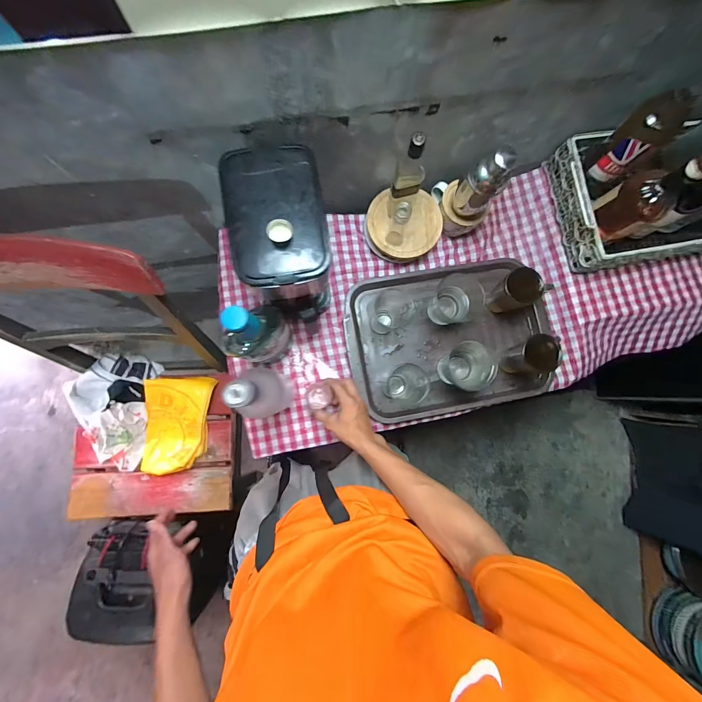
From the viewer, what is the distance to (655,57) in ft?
1.575

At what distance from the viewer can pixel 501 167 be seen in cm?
50.4

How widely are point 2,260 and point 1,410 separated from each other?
1.172 metres

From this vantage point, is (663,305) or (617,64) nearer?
(617,64)

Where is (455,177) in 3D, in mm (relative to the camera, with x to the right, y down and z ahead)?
(214, -353, 653)

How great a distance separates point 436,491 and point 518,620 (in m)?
0.175

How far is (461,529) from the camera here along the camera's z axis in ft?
1.293

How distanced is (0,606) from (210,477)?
1007 mm

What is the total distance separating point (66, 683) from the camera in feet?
3.678

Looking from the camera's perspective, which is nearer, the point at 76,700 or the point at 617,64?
the point at 617,64

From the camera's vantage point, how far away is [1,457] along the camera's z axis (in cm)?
116.4

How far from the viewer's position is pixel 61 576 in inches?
46.46

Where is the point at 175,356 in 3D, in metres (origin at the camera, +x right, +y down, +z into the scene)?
(-0.717, 0.023, 1.310)

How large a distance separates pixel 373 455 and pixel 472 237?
1.660 ft

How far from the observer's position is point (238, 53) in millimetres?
371

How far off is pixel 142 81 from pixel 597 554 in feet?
6.083

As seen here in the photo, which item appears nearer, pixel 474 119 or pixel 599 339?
pixel 474 119

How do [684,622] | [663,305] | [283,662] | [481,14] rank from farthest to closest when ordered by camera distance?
[684,622]
[663,305]
[481,14]
[283,662]

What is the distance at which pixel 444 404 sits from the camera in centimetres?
66.4

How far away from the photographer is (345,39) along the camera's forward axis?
1.250 feet

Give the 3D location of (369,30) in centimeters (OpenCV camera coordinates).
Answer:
(2.2, -37.8, 37.8)

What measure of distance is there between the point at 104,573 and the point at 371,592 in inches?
31.29

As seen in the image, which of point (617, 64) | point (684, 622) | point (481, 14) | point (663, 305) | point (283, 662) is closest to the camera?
point (283, 662)
